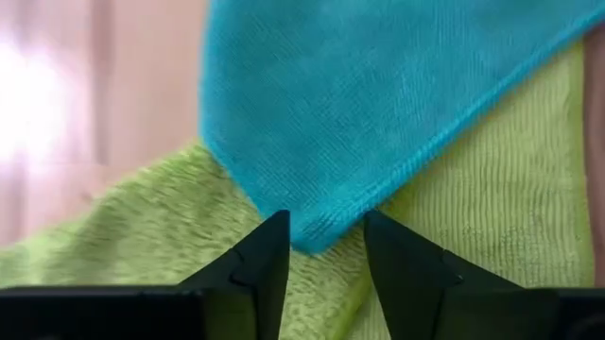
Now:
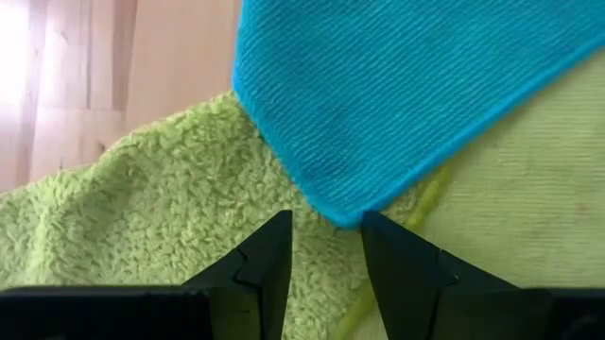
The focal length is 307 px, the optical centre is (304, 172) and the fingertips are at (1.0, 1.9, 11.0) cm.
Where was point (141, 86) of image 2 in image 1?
[120, 139]
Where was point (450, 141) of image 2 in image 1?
[405, 164]
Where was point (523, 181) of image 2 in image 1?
[479, 199]
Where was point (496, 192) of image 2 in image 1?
[455, 210]
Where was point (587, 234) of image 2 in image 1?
[546, 244]
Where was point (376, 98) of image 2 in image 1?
[332, 132]
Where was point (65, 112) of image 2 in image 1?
[53, 166]
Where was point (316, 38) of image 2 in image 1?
[271, 82]
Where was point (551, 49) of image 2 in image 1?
[490, 71]
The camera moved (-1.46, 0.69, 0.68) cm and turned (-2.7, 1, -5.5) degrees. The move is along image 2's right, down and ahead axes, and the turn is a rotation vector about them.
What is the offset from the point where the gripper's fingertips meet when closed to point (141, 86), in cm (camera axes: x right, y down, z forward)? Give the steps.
Same point in image 1: (120, 139)
Lens distortion: small
With the camera's turn undone = (120, 139) rotated by (2.7, -1, 5.5) degrees = (116, 106)
Disparity in x = 116 - 141 = -25 px
Pixels from centre = 116 - 304 = -188 px
Depth = (focal length * move right - pixels from centre * move ahead) / disparity = (307 * (-1.46) - (-188) * 0.68) / (-25) = (-448.22 - (-127.84)) / (-25) = -320.38 / (-25) = 12.8 cm
Right of the camera = (x - centre x) * depth / focal length = (141 - 304) * 12.8 / 307 = -6.8 cm
Down from the camera = (y - centre y) * depth / focal length = (86 - 172) * 12.8 / 307 = -3.6 cm
Offset = (right, down, depth) - fingertips = (-6.8, -3.6, 12.8) - (1.0, 1.9, 11.0) = (-7.8, -5.5, 1.8) cm
If I closed now, would that point be between the fingertips? no
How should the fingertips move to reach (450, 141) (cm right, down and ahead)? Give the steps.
Same point in image 1: (405, 164)
Lens distortion: small
With the camera's turn undone = (405, 164) rotated by (2.7, -1, 5.5) degrees = (400, 159)
Disparity in x = 400 - 450 = -50 px
Pixels from centre = 400 - 304 = 96 px
Depth = (focal length * move right - pixels from centre * move ahead) / disparity = (307 * (-1.46) - 96 * 0.68) / (-50) = (-448.22 - 65.28) / (-50) = -513.5 / (-50) = 10.3 cm
Right of the camera = (x - centre x) * depth / focal length = (450 - 304) * 10.3 / 307 = 4.9 cm
Down from the camera = (y - centre y) * depth / focal length = (141 - 172) * 10.3 / 307 = -1.0 cm
Offset = (right, down, depth) - fingertips = (4.9, -1.0, 10.3) - (1.0, 1.9, 11.0) = (3.9, -2.9, -0.7) cm
If I closed now, would that point be between the fingertips? no
